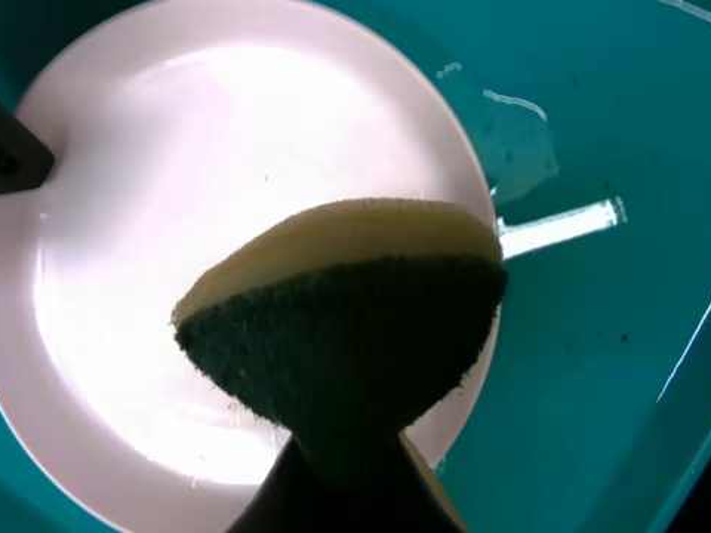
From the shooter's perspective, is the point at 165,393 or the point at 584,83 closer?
the point at 584,83

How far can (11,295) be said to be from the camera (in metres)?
0.183

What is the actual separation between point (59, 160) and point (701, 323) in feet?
0.769

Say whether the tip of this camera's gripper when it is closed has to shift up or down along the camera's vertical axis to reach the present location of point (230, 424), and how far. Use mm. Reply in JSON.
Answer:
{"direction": "down", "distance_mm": 24}

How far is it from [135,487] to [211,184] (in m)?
0.119

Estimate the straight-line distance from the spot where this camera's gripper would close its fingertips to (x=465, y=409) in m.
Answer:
0.069

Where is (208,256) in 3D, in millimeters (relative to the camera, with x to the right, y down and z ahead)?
(-55, -4, 177)

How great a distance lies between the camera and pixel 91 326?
18.7 centimetres

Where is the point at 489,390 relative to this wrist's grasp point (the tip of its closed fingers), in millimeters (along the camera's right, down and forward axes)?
(48, 7, 68)

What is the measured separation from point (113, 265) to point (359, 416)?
15.3 centimetres

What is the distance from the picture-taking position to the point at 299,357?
2.52 inches

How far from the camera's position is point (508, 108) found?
0.528ft

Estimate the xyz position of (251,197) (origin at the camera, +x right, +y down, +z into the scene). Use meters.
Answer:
(-0.038, -0.025, 0.174)

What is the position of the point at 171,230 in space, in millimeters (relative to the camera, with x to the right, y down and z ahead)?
(-70, -14, 180)

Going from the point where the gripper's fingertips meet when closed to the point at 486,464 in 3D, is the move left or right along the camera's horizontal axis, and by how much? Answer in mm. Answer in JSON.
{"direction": "right", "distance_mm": 47}

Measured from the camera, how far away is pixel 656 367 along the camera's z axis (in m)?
0.153

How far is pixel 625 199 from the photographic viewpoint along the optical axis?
155 millimetres

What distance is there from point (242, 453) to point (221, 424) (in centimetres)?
1.3

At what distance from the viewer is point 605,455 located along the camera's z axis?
6.15 inches

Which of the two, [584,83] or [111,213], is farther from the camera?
[111,213]

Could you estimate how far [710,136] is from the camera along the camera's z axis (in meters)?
0.150

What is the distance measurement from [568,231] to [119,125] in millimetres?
168

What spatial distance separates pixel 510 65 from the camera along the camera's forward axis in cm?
16.1

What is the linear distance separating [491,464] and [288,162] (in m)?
0.126

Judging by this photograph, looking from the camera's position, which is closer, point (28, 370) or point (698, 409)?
point (698, 409)
